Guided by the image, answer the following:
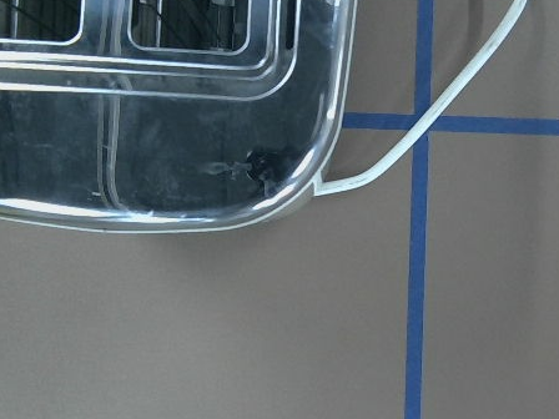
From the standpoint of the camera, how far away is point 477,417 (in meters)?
0.357

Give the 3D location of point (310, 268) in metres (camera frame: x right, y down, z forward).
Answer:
(0.019, 0.038, 0.366)

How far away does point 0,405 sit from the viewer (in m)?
0.381

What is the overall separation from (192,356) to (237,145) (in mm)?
223

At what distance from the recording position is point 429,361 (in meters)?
0.360

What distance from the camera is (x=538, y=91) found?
0.355 m

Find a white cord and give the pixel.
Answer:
[458,85]

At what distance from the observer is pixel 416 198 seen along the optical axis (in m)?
0.361

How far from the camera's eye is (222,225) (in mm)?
190

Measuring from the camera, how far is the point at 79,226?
0.192 m

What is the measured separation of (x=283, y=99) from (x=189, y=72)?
1.23 inches

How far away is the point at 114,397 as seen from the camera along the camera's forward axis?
0.376 m

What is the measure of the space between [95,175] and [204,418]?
23.4 centimetres

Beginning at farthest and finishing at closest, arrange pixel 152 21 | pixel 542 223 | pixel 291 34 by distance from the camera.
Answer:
pixel 542 223, pixel 152 21, pixel 291 34

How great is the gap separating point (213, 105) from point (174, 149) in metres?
0.019

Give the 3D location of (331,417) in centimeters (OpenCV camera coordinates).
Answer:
(3.3, 13.1, 36.5)

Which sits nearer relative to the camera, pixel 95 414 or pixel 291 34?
pixel 291 34

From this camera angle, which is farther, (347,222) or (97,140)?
(347,222)
